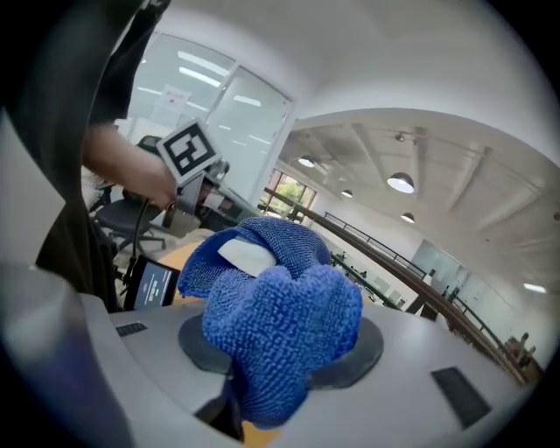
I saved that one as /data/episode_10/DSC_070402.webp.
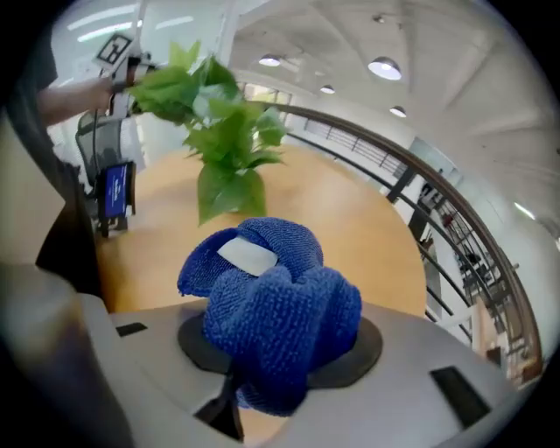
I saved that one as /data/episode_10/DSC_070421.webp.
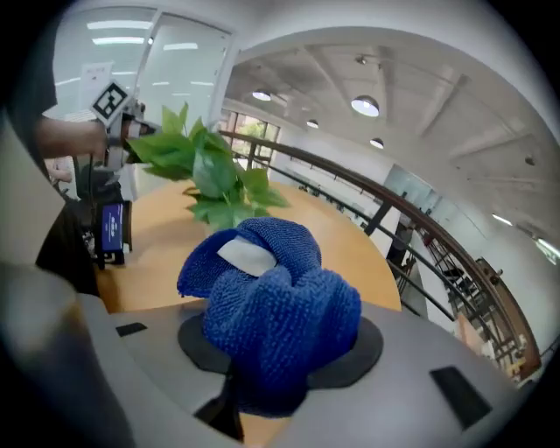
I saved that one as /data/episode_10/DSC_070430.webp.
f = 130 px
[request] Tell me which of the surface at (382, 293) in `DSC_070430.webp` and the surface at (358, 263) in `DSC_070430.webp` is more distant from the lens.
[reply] The surface at (358, 263) in `DSC_070430.webp`
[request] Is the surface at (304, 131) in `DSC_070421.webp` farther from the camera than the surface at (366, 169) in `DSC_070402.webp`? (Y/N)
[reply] Y
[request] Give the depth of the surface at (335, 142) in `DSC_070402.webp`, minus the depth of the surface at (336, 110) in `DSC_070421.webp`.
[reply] -0.69 m
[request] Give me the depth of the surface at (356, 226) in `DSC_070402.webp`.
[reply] About 6.05 m
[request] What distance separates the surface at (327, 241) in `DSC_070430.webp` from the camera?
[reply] About 0.48 m
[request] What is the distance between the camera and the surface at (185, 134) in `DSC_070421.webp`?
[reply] About 1.29 m
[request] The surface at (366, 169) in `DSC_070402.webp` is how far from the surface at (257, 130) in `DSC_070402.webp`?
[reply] About 4.86 m
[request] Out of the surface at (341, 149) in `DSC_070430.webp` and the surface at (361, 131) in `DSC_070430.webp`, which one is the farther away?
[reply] The surface at (341, 149) in `DSC_070430.webp`
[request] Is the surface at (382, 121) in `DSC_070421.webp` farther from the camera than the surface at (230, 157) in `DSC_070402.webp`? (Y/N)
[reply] Y
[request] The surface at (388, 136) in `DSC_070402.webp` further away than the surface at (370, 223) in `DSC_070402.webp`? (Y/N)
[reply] N
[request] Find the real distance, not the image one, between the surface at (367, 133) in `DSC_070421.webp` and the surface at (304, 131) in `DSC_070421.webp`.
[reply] About 7.05 m
